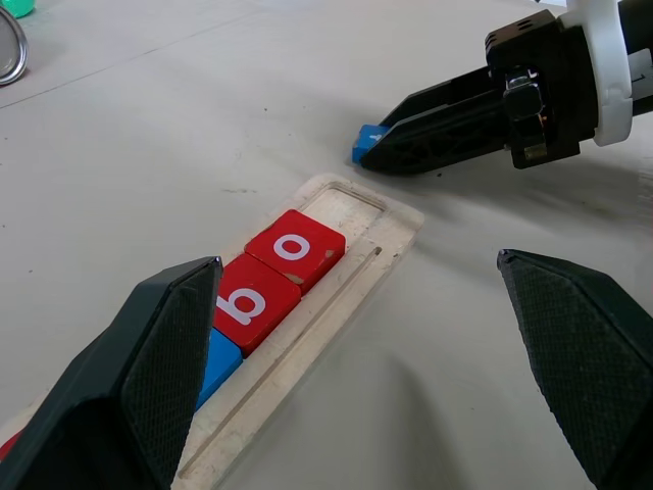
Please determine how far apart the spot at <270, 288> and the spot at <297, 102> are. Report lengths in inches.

6.6

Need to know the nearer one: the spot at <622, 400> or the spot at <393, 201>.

spot at <622, 400>

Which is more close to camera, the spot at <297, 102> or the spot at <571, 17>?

spot at <571, 17>

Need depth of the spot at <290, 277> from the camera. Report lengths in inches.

6.2

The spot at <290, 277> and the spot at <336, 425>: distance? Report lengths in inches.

2.2

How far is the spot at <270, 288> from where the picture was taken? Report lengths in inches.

6.0

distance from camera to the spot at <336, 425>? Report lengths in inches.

4.9

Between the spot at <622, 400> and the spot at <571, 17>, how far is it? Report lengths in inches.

5.8

